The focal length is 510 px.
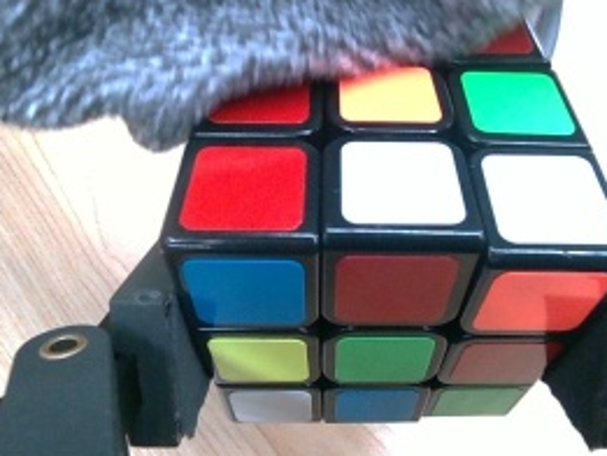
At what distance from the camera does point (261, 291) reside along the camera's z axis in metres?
0.07

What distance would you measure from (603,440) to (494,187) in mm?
42

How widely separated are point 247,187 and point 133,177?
12.3 centimetres

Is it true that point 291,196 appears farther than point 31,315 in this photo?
No

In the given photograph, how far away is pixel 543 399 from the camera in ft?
0.50

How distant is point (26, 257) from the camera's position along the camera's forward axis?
0.16 meters

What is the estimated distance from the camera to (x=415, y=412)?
0.09 meters

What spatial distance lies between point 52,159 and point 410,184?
153 mm

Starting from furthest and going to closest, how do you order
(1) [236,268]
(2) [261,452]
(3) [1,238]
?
(3) [1,238], (2) [261,452], (1) [236,268]

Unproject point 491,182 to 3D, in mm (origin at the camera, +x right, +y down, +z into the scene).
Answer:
(25, -6, 66)

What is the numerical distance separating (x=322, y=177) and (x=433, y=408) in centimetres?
5.1

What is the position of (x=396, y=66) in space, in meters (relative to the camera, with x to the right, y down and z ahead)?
(0.015, -0.026, 0.080)

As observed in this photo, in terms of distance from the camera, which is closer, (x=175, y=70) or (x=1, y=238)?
(x=175, y=70)

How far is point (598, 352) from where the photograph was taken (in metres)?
0.07

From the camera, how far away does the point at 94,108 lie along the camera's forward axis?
0.08 meters

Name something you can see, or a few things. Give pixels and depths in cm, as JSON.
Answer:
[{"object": "puzzle cube", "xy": [394, 240], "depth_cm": 6.1}, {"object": "colour cube", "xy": [394, 275], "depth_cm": 6.5}]

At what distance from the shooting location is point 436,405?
91mm

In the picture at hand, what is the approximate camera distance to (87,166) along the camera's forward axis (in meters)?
0.18
